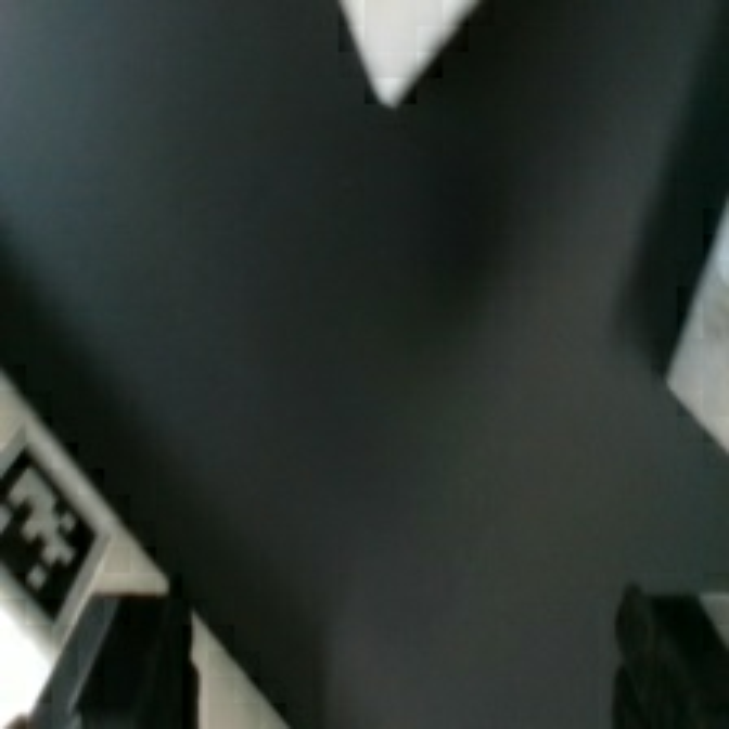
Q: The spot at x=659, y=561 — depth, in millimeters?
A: 141 mm.
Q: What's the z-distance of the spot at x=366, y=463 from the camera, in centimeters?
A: 13.1 cm.
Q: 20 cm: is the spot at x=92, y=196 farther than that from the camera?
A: No
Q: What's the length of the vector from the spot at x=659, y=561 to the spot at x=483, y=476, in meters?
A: Around 0.052 m.
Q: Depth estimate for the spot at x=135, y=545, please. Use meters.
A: Its depth is about 0.131 m.
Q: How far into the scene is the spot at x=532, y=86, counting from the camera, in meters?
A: The depth is 0.115 m.
